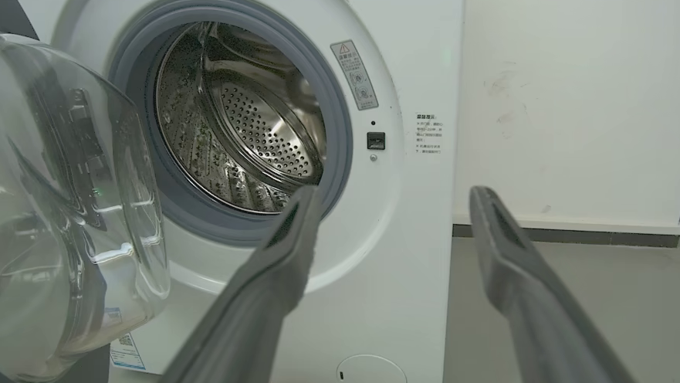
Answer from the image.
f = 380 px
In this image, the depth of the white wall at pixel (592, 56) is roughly 0.846 m.
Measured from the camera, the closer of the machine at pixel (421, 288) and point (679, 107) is the machine at pixel (421, 288).
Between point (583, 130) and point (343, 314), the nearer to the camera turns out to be point (343, 314).
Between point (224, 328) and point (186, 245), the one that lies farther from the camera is point (186, 245).
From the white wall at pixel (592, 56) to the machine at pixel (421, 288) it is 0.751 m.
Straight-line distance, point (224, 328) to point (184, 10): 0.490 m.
